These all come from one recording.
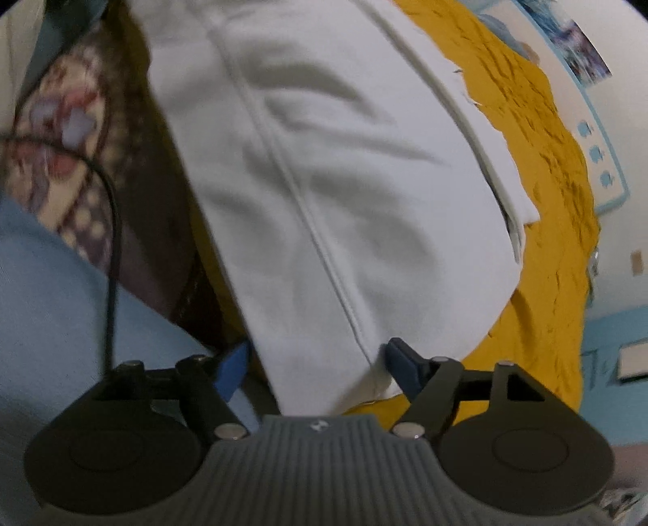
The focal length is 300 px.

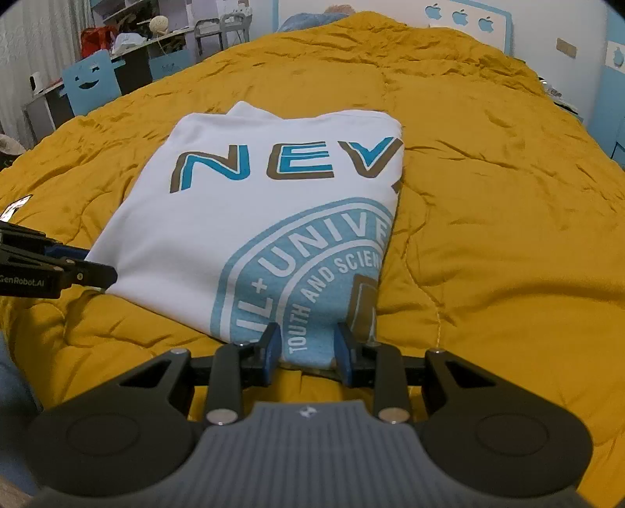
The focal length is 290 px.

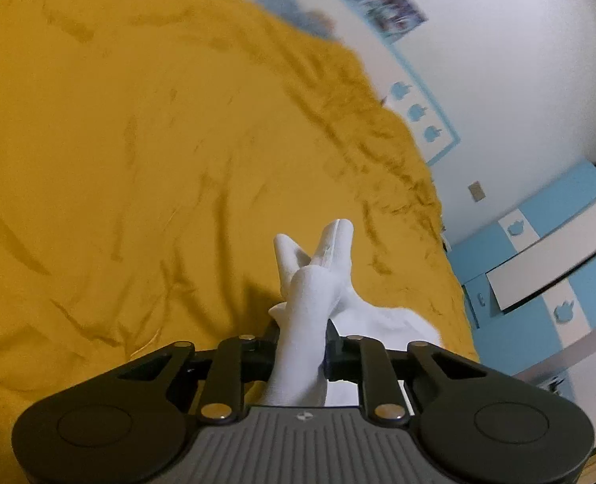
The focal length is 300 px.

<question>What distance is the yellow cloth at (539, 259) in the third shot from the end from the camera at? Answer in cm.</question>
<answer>It's about 51.7 cm away.</answer>
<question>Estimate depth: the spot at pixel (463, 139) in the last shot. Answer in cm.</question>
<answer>161.9 cm from the camera.</answer>
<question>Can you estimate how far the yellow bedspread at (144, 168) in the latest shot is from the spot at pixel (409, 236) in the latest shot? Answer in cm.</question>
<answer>About 71.2 cm, straight-line.</answer>
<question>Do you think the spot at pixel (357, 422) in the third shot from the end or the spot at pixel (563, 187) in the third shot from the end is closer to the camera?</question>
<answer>The closer one is the spot at pixel (357, 422) in the third shot from the end.</answer>
